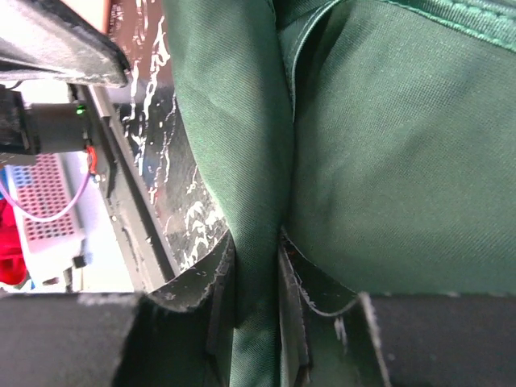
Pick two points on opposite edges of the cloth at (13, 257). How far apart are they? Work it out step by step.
True span ≈ 14.1 cm
Edges: (13, 216), (13, 285)
Apparent span = 285 - 216 = 69 px
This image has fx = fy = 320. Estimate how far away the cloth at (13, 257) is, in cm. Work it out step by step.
Distance from the camera = focal length * true span / apparent span = 320 * 14.1 / 69 = 65.4 cm
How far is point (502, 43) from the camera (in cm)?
7.5
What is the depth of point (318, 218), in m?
0.129
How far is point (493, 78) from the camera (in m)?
0.077
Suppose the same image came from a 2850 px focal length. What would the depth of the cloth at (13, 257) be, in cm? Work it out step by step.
Distance from the camera = focal length * true span / apparent span = 2850 * 14.1 / 69 = 582.4 cm
